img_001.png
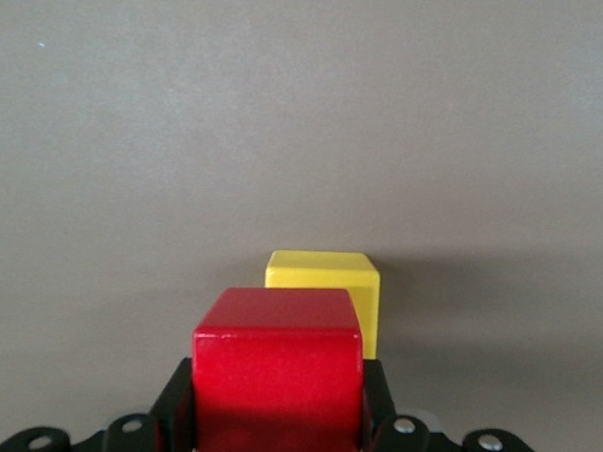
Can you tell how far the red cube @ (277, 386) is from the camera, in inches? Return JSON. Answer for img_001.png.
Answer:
{"result_in": 5.5}
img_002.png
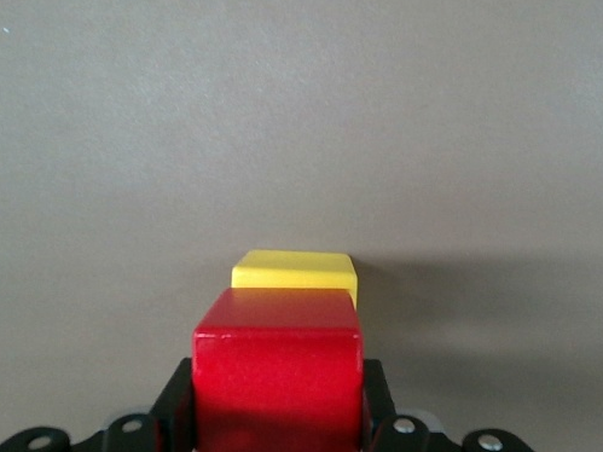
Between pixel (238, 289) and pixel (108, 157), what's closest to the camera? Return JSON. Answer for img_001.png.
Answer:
{"result": "pixel (238, 289)"}
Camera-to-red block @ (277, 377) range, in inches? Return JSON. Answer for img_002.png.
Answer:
{"result_in": 5.5}
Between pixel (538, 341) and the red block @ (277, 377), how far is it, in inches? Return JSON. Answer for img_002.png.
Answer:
{"result_in": 6.2}
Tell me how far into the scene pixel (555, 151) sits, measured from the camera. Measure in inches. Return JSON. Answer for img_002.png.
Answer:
{"result_in": 8.8}
